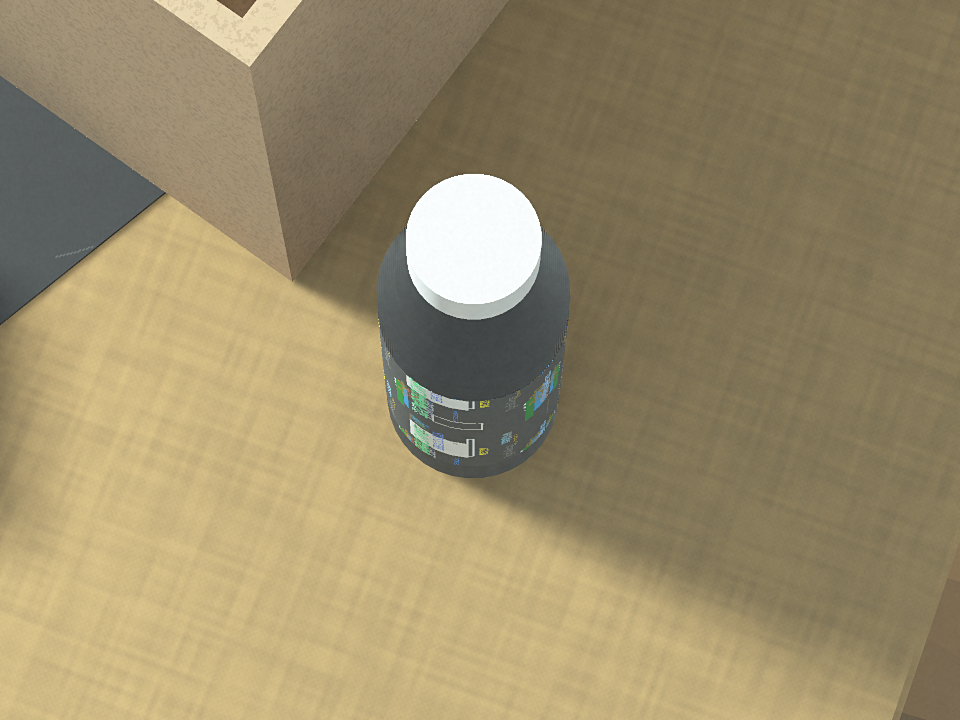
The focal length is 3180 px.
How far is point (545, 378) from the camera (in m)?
0.76
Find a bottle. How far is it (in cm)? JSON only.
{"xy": [473, 328], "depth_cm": 71.9}
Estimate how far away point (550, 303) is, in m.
0.73
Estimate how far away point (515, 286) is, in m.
0.70
